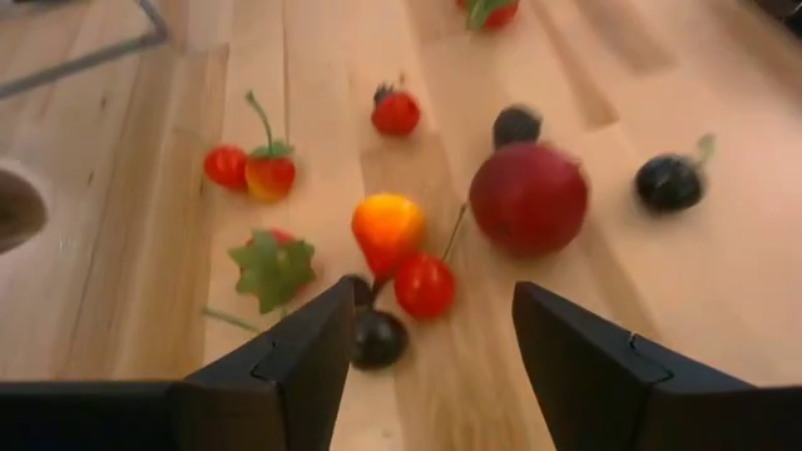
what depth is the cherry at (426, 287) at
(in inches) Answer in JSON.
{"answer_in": 6.4}

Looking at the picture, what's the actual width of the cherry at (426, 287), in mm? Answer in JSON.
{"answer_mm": 25}

